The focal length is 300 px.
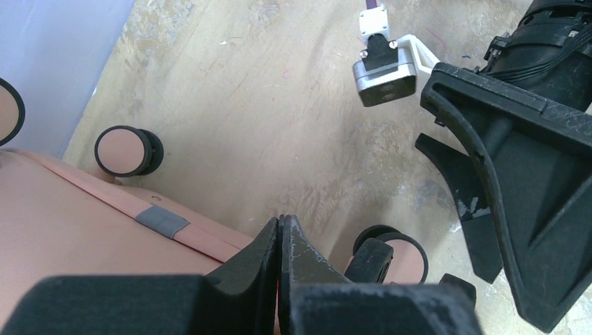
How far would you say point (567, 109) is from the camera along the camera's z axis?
0.122 meters

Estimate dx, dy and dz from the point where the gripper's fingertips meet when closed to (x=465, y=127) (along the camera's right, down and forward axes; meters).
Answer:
(0.084, -0.044, -0.011)

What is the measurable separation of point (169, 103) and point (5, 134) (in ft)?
0.517

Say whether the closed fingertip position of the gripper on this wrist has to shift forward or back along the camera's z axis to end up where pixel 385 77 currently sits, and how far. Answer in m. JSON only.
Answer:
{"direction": "forward", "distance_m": 0.050}

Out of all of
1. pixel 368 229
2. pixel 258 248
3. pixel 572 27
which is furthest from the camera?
pixel 368 229

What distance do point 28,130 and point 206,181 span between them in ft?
0.696

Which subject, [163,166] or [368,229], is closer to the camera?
[368,229]

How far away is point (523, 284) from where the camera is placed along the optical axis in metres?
0.133

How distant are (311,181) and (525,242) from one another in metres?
0.205

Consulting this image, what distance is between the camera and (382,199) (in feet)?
0.985

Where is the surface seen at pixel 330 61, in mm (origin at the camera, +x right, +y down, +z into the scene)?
(32, -117, 321)

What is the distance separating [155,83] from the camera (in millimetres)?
363

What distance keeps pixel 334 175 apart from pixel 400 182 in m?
0.066

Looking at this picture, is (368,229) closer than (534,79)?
No

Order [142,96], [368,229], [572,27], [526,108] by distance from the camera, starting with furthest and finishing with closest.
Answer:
[142,96]
[368,229]
[572,27]
[526,108]

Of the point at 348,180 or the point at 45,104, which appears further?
the point at 45,104

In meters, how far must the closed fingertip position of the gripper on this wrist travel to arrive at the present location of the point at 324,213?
0.167

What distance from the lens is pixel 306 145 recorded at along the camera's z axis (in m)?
0.320

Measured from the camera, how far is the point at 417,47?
0.629ft

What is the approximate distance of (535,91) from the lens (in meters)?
0.159

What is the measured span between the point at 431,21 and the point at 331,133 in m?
0.151

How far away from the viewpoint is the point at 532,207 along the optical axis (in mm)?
134

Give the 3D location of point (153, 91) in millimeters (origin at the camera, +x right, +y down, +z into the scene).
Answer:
(-179, -95, 363)

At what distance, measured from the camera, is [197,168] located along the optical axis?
1.131 feet

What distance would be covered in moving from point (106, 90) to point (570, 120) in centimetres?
44.7

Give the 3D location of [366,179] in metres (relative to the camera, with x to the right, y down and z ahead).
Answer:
(0.067, 0.010, 0.305)

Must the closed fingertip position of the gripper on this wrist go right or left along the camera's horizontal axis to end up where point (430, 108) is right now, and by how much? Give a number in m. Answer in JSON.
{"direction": "right", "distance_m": 0.074}
